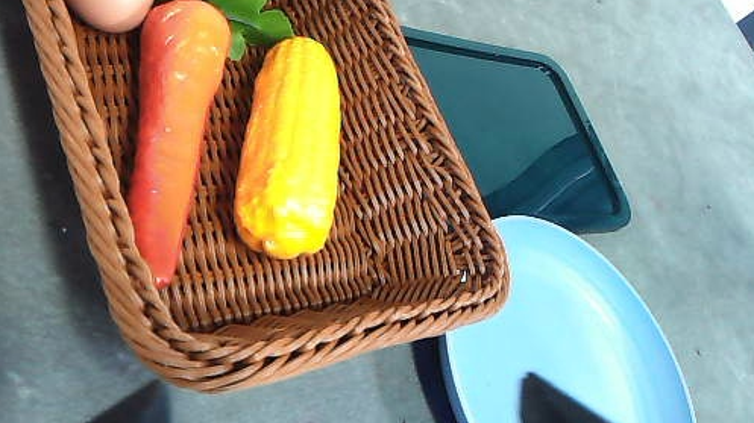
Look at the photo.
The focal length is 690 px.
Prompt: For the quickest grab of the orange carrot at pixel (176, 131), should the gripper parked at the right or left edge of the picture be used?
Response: left

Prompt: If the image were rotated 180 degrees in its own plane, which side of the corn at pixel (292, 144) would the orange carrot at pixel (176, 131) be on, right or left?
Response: right

